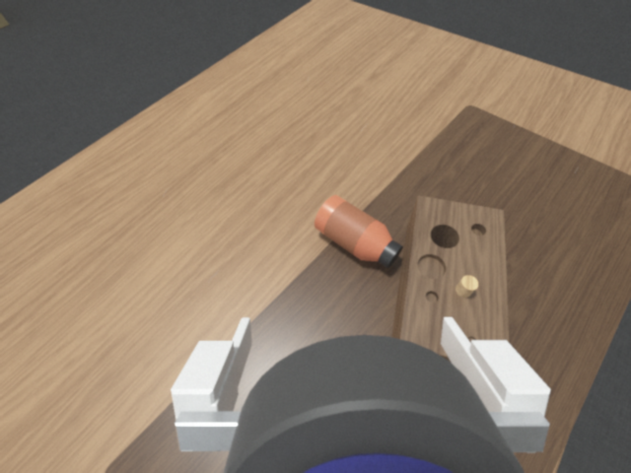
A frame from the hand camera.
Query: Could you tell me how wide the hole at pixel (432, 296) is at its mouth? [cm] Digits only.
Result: 1.2
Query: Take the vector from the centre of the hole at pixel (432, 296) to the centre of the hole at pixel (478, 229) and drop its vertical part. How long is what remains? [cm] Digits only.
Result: 9.4
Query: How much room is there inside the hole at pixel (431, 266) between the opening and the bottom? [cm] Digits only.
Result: 0.7
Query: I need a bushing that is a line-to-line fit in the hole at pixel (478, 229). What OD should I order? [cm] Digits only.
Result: 1.5
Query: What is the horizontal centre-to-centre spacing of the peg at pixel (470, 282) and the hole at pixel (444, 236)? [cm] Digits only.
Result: 5.9
